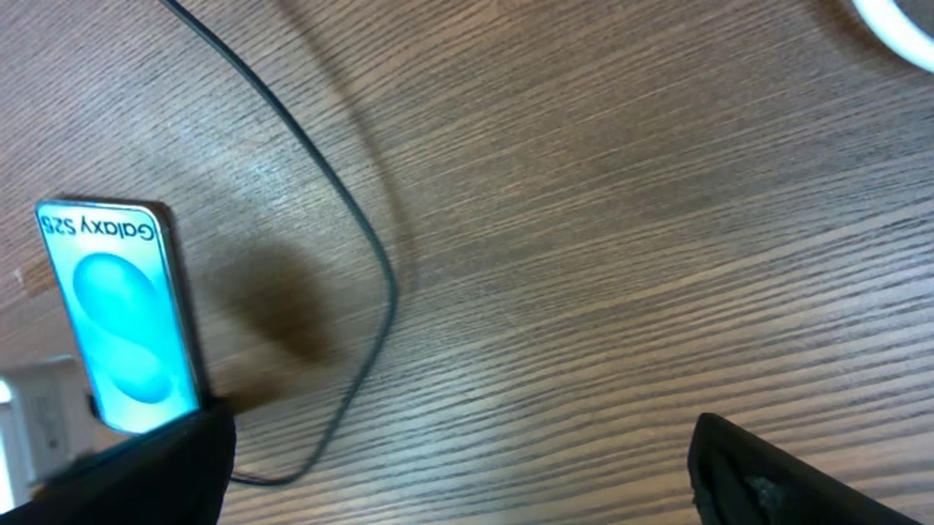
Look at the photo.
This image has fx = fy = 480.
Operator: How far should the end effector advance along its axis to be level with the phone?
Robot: Approximately 15 cm
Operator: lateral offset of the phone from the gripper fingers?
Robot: Left by 18 cm
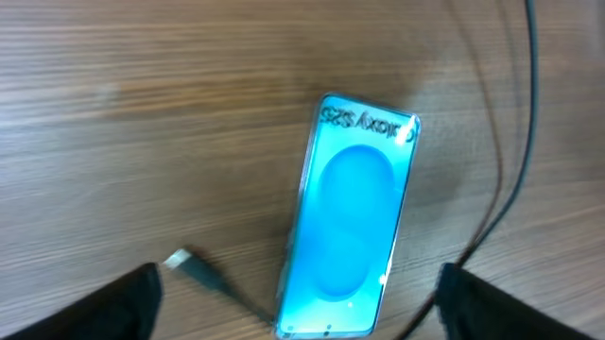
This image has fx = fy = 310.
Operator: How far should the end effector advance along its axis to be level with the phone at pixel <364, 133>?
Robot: Approximately 10 cm
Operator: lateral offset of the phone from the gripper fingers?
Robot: Right by 4 cm
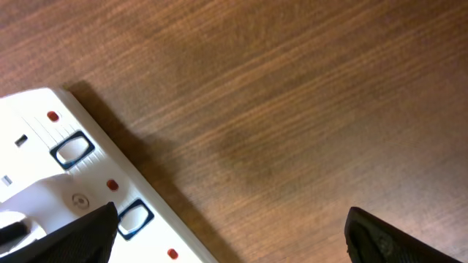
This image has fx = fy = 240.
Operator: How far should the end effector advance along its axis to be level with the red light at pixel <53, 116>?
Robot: Approximately 5 cm
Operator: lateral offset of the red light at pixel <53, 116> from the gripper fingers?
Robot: Left by 10 cm
